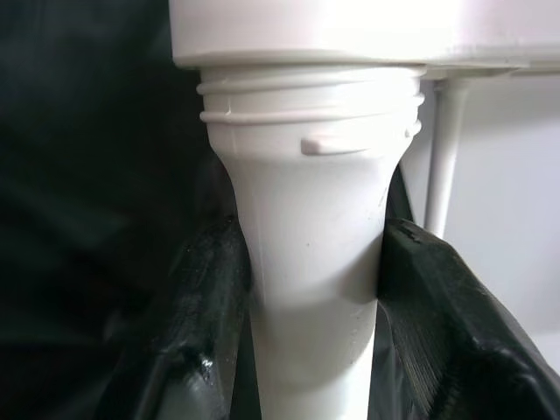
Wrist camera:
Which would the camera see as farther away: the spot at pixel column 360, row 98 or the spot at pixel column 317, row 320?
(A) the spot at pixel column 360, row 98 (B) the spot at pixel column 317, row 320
B
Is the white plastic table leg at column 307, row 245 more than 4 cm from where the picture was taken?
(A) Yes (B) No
A
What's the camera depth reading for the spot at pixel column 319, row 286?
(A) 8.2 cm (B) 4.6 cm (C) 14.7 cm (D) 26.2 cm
A
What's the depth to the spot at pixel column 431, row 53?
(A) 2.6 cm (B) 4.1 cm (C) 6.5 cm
C
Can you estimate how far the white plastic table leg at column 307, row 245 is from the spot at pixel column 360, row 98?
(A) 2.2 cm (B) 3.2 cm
B
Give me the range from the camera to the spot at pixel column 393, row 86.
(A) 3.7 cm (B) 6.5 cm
B
